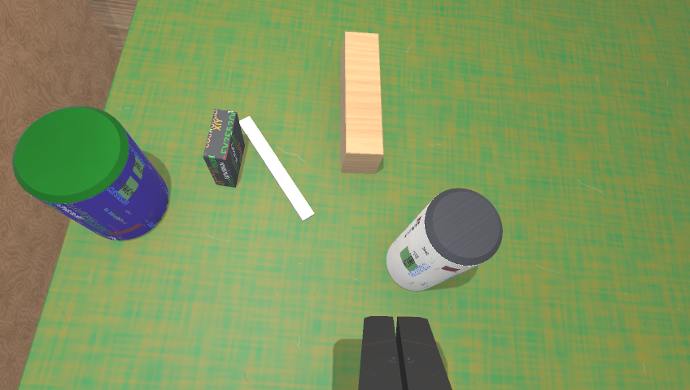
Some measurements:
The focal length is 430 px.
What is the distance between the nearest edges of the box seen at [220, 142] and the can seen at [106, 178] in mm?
43
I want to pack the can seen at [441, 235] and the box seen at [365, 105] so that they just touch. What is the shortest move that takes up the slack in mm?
69
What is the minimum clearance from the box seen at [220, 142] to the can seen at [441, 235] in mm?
156
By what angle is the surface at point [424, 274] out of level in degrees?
90
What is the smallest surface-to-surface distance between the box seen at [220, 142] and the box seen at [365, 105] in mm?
95
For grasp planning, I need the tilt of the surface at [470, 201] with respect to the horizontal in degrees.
0
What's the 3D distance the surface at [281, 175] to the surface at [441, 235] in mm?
192
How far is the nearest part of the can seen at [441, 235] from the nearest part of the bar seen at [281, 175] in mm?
77
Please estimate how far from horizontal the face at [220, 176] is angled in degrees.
90
